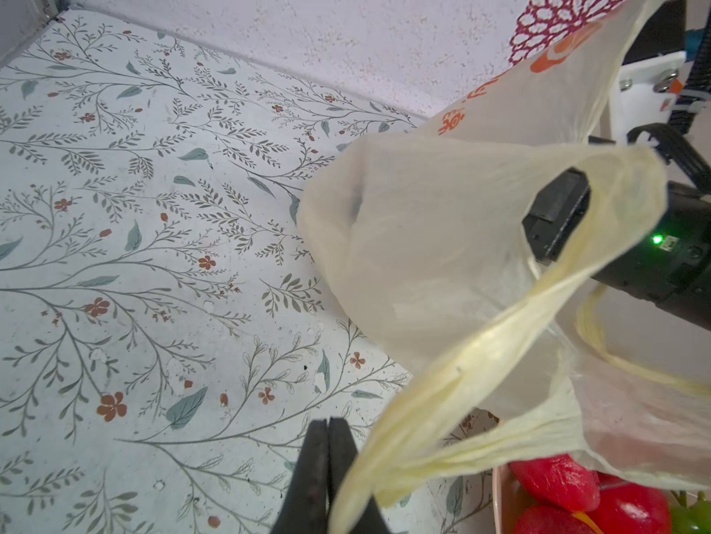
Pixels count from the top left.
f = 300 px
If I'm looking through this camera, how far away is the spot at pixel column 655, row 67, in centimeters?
About 16.4 cm
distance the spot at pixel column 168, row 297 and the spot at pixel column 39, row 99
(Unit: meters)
About 0.265 m
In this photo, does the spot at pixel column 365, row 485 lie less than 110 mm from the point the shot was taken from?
Yes
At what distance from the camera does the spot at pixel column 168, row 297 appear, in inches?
About 9.7 in
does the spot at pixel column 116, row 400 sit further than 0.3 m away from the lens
No
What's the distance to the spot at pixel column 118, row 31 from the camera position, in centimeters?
About 37.5 cm
